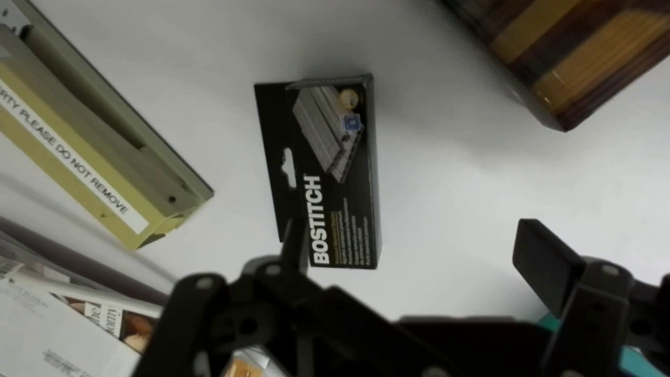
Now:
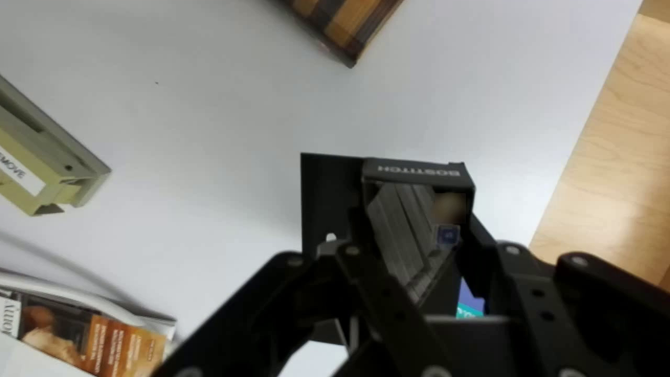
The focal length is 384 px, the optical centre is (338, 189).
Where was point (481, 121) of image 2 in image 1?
out of view
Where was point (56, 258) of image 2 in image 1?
[155, 267]
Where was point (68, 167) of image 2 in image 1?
[171, 199]
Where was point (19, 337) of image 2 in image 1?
[120, 338]
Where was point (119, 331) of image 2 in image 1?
hidden
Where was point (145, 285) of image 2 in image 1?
hidden
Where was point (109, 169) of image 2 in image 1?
[211, 192]
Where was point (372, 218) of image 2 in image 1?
moved
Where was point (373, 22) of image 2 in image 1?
[617, 81]
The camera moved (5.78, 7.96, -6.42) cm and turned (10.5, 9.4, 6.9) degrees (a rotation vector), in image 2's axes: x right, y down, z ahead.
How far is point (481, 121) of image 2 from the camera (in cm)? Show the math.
Match in image 1: out of view, so can't triangulate
Estimated depth ≈ 29.0 cm
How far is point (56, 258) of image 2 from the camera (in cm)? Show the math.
Match in image 1: (155, 267)
Lens distortion: small
Without the rotation = (155, 267) rotated by (-10.5, -9.4, -6.9) degrees = (72, 387)
Disparity in y = 387 - 258 = 129 px
Pixels from centre = 387 - 189 = 198 px
Depth = (focal length · move down - pixels from centre · move ahead) / disparity = (384 · 7.96 - 198 · (-6.42)) / 129 = (3056.64 - (-1271.16)) / 129 = 4327.8 / 129 = 33.5 cm
